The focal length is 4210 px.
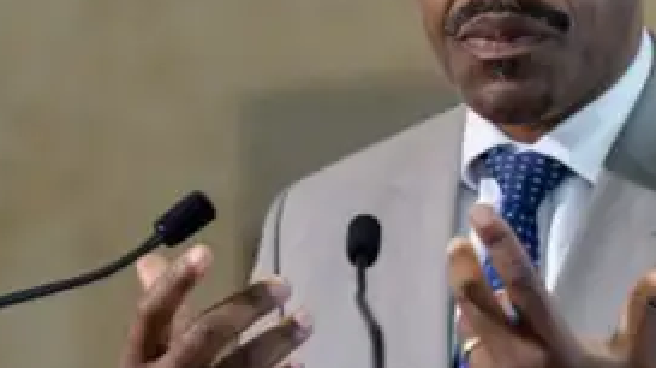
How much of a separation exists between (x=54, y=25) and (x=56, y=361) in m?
0.55

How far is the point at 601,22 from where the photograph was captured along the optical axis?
4720 mm

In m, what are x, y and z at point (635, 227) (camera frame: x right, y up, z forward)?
(0.33, -0.05, 4.56)

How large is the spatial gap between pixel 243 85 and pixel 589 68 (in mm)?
2007

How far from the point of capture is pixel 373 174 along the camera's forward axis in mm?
5170

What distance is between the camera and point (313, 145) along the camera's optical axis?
6.64m

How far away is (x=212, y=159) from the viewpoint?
6.71 metres

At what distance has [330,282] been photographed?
16.4ft

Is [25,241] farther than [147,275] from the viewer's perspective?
Yes

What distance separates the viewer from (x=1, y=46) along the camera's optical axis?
22.6ft

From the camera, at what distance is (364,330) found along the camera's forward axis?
15.7ft

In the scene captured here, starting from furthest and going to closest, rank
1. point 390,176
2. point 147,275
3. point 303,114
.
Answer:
1. point 303,114
2. point 390,176
3. point 147,275

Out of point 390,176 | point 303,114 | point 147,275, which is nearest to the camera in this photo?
point 147,275

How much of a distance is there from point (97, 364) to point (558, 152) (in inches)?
82.1

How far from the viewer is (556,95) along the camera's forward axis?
473 centimetres

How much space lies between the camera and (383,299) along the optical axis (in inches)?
189

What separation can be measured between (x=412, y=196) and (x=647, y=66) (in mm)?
321

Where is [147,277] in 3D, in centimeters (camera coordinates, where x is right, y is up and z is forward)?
(-18, -10, 431)

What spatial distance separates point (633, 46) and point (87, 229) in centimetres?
203

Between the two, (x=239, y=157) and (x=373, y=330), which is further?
(x=239, y=157)

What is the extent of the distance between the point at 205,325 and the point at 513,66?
2.50ft

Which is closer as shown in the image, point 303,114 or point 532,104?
point 532,104

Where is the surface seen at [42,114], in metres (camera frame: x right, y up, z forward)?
(-0.46, 0.11, 6.84)
